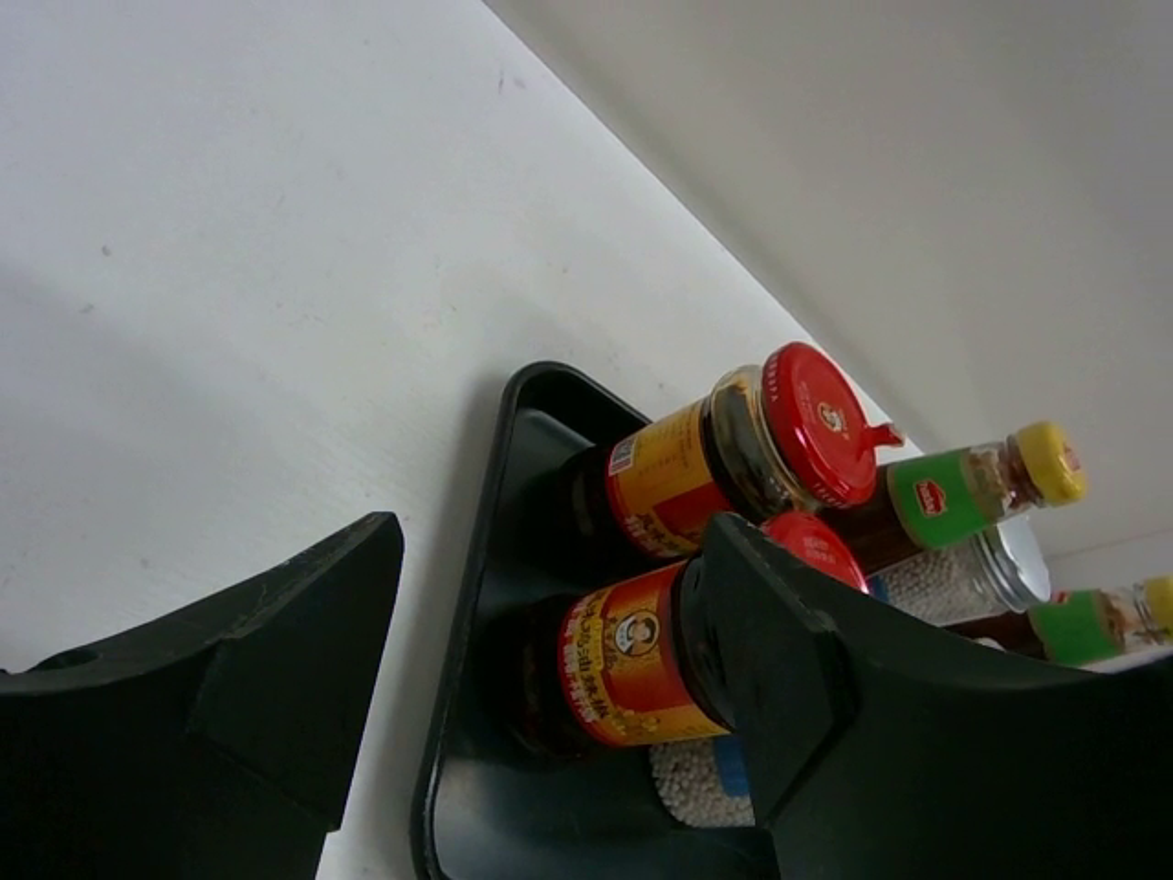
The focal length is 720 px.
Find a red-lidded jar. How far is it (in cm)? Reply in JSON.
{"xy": [779, 440], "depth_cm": 25.1}
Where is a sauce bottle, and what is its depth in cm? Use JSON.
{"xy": [939, 499], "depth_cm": 29.2}
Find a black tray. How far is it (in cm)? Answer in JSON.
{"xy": [495, 816], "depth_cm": 26.3}
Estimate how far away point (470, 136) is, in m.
0.411
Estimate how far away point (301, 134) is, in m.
0.323
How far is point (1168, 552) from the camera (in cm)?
80.6
